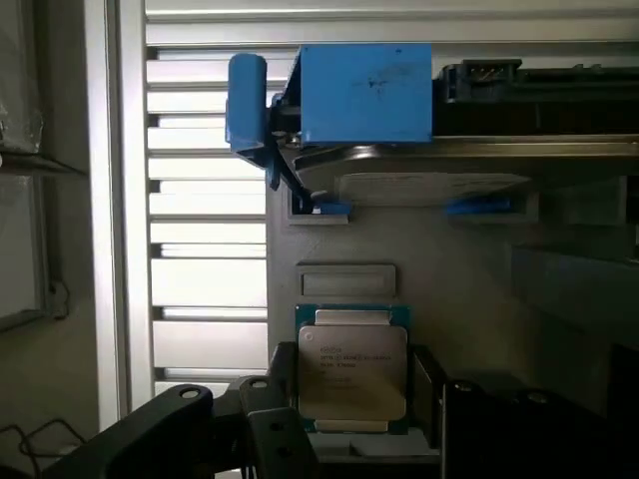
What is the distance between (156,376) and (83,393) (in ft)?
3.629

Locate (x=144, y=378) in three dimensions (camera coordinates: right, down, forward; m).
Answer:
(-0.112, 0.086, 0.250)

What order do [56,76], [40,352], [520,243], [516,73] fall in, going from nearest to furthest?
[516,73] < [520,243] < [56,76] < [40,352]

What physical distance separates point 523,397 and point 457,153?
2.47 inches

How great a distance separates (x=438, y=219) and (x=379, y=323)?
0.110 meters

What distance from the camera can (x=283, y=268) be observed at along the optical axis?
0.235m

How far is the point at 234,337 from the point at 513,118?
209mm

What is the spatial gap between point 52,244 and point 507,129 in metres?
1.272

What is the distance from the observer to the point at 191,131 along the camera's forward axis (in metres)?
0.240

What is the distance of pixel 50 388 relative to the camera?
113.3 cm

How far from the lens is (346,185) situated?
133 millimetres

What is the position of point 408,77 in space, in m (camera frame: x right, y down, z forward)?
(0.018, -0.033, 0.076)

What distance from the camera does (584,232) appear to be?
224 millimetres

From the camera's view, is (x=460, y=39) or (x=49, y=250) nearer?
(x=460, y=39)

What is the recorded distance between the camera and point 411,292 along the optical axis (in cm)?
23.3

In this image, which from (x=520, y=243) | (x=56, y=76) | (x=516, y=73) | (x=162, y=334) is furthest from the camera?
(x=56, y=76)

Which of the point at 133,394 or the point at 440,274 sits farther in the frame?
the point at 133,394

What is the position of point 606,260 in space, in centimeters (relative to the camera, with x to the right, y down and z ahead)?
(11.0, 0.6, 14.8)

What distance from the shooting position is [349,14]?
9.11 inches

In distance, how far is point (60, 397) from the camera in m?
1.135

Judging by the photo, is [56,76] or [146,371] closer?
[146,371]

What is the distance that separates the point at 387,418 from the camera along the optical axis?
135mm

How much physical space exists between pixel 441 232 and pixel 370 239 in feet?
0.137
